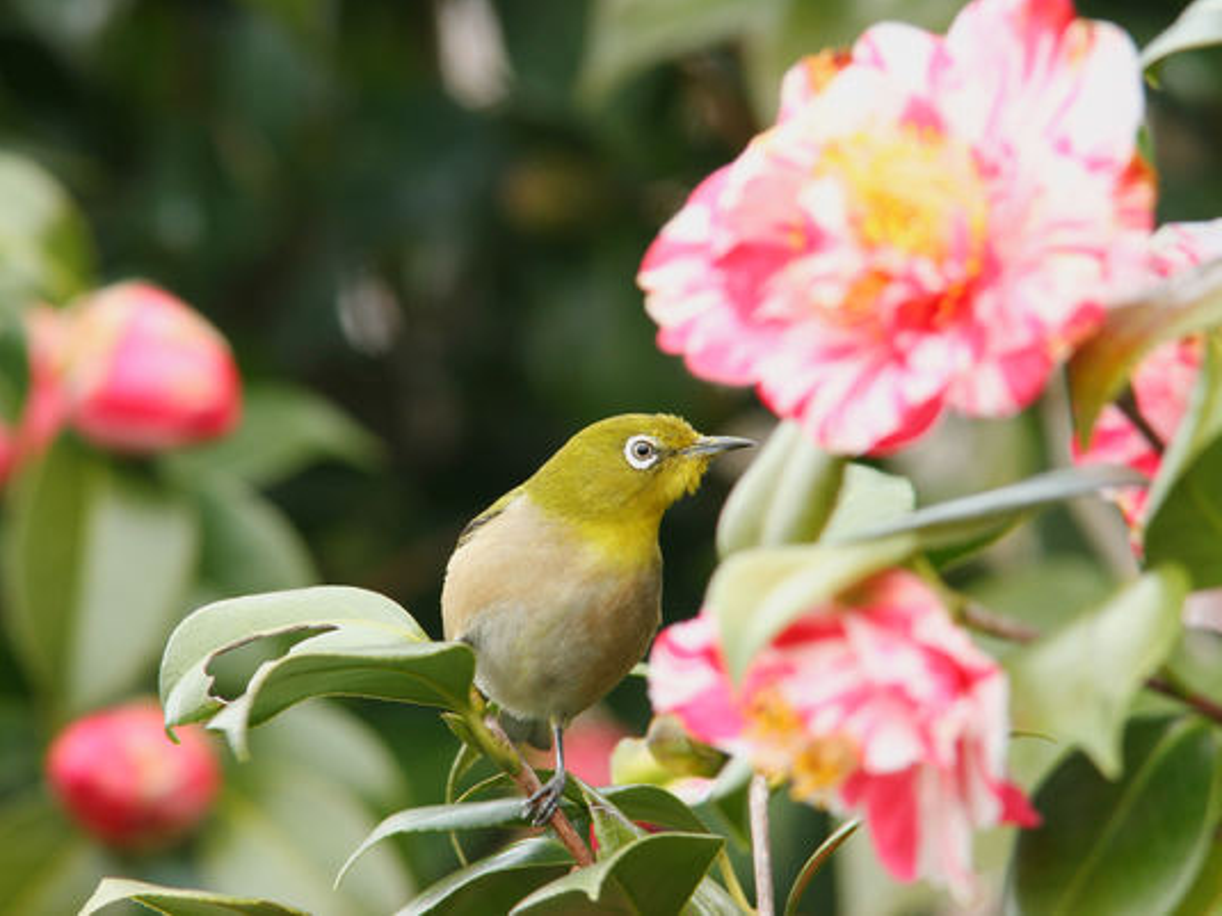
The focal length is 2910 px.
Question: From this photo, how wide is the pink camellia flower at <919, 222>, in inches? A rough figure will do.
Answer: 4 in, roughly.

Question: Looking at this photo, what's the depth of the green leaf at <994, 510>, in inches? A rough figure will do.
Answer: 20 in from the camera.

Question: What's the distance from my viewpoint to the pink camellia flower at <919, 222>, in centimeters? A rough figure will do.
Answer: It's about 51 cm away.

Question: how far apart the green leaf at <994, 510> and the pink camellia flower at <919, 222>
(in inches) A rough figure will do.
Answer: Roughly 2 in in a straight line.

